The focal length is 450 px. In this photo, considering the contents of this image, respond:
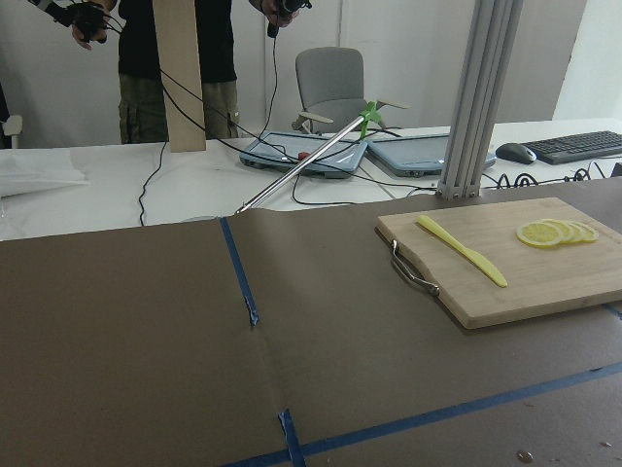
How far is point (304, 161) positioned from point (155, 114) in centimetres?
70.5

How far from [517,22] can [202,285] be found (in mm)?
537

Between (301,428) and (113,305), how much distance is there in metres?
0.254

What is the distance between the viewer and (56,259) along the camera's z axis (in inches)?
22.18

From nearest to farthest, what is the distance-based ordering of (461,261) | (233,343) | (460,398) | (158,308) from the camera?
(460,398) < (233,343) < (158,308) < (461,261)

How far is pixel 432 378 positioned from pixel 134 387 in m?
0.268

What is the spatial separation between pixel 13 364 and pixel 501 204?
67.0cm

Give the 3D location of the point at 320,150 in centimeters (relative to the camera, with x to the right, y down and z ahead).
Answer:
(2.1, -20.4, 107.6)

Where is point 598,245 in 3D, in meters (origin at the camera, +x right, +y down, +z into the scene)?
(0.391, 0.013, 0.615)

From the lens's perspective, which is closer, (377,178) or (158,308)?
(158,308)

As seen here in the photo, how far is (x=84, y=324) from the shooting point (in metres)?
0.463

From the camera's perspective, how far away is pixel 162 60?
109.0 cm

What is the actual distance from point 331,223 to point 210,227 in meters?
0.177

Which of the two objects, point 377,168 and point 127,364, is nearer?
point 127,364

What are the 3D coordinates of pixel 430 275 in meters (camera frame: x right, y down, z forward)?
(0.141, 0.047, 0.539)

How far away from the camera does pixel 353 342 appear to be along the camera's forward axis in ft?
1.495

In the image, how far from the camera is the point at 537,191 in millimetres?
809

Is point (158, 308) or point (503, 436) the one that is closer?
point (503, 436)

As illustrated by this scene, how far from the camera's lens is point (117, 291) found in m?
0.512

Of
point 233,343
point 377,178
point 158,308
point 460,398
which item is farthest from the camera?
point 377,178

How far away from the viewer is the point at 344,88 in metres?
2.279

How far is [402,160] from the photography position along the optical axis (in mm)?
1147

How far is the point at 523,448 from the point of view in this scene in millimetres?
359
